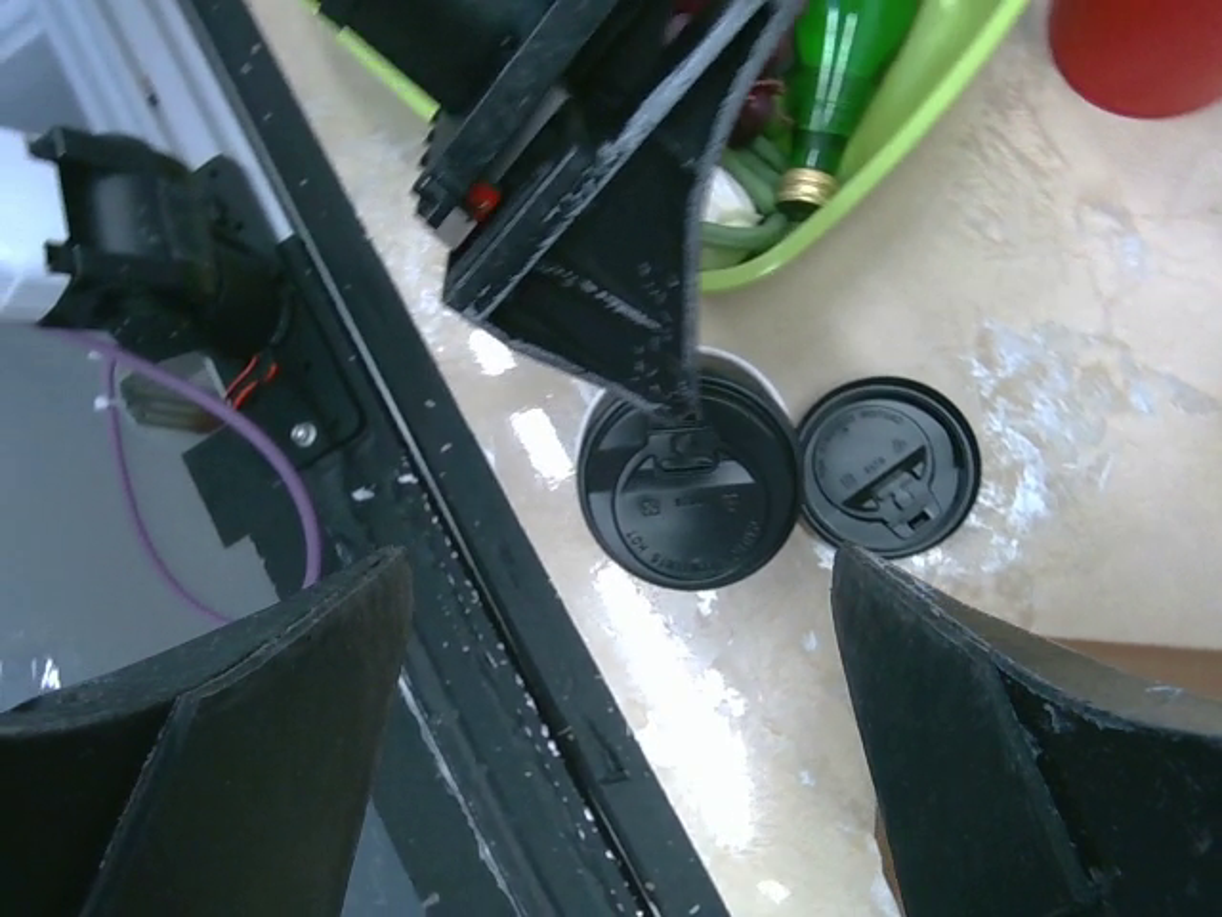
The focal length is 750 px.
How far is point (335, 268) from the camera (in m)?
0.455
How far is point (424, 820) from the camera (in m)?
0.418
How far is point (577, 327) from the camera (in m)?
0.207
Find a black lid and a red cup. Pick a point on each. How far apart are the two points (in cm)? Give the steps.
Black lid: at (690, 507), depth ≈ 29.5 cm
Red cup: at (1142, 58), depth ≈ 34.0 cm
Gap in the image plane ≈ 29.3 cm
Depth gap = 34.0 − 29.5 = 4.5 cm
Total distance = √(gap in the image plane² + depth gap²) = √(29.3² + 4.5²) = 29.6 cm
